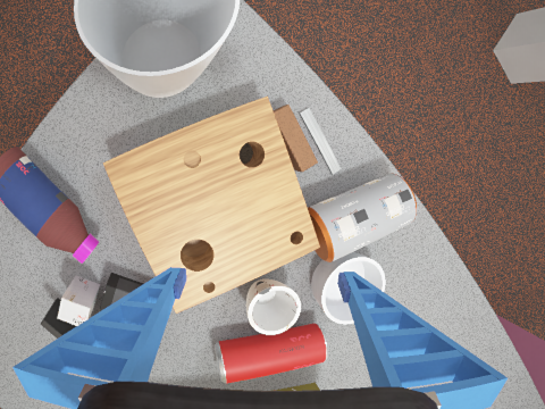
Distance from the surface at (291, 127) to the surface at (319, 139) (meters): 0.047
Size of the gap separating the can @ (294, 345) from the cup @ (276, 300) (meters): 0.019
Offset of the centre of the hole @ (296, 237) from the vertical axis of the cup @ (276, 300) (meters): 0.085
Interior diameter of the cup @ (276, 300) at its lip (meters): 0.051
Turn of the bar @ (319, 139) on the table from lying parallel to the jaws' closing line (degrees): 58
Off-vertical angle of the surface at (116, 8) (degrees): 3
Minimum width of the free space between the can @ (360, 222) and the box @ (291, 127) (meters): 0.038
